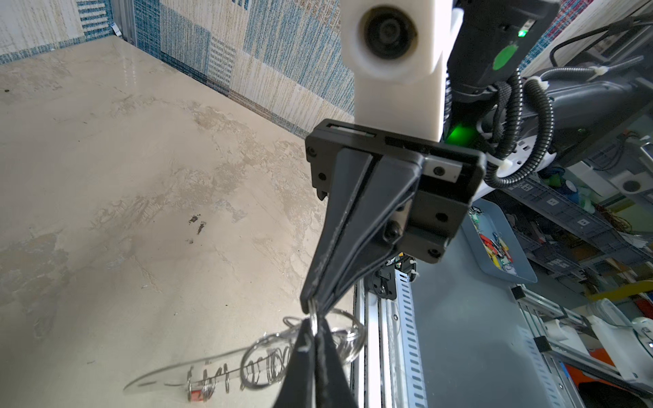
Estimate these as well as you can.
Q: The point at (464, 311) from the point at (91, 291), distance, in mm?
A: 660 mm.
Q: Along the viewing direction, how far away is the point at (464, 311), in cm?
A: 51.4 cm.
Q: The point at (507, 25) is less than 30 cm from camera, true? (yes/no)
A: Yes.
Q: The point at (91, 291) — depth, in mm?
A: 268 mm.
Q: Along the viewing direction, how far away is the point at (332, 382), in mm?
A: 63 mm.
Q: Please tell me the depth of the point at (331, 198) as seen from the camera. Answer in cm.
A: 12.1 cm.
